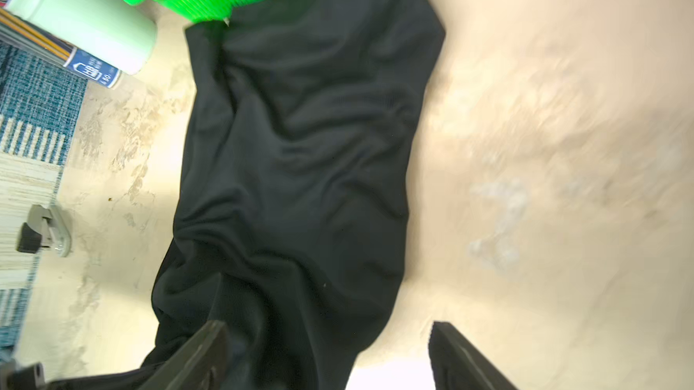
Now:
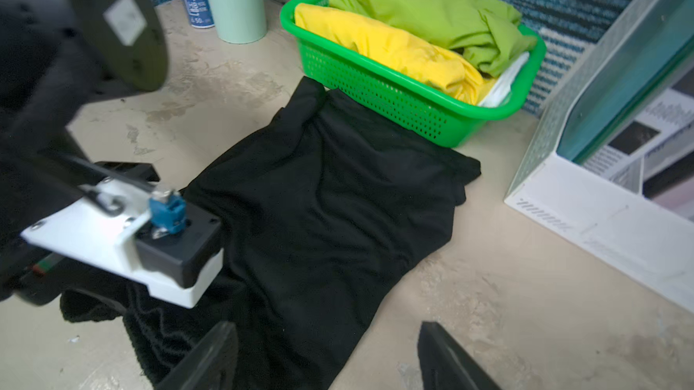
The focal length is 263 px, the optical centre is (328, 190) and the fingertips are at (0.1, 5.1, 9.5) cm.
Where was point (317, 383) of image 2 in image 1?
[373, 319]
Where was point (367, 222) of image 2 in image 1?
[341, 108]
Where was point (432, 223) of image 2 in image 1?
[408, 35]
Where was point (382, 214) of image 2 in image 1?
[350, 85]
